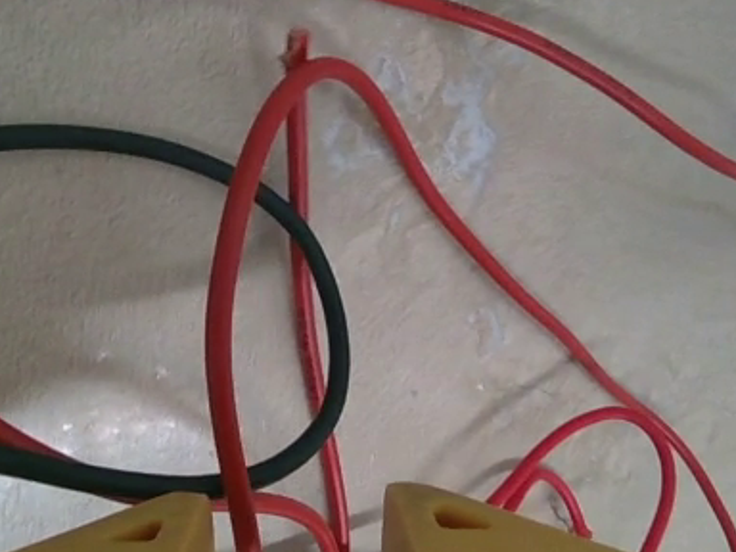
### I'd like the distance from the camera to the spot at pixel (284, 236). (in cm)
Roughly 12.4 cm from the viewpoint.

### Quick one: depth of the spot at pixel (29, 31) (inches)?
It's about 3.5 in away.

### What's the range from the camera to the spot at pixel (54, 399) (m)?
It's about 0.106 m away.

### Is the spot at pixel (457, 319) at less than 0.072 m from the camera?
No.

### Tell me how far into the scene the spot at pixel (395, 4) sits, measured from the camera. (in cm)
Close to 12.5 cm.

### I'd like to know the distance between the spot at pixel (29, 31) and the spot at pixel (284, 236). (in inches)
Roughly 2.0 in in a straight line.

